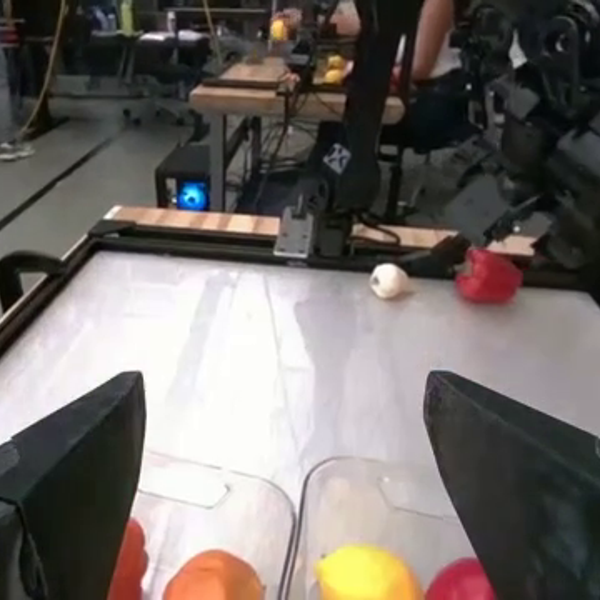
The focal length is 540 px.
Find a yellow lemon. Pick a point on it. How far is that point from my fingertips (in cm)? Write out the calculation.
Where the fingertips would meet: at (285, 399), depth ~ 11.0 cm
Yellow lemon: at (360, 574), depth ~ 34.5 cm
Ahead = object depth - fingertip depth = 34.5 - 11.0 = 23.5 cm
Right of the fingertips ~ 7.0 cm
Down from the fingertips ~ 15.4 cm
Distance = sqrt(ahead**2 + right**2 + down**2) = sqrt(23.5**2 + 7.0**2 + 15.4**2) = 29.0 cm
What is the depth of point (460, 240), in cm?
76.5
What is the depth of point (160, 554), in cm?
40.4
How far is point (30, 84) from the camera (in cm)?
445.4
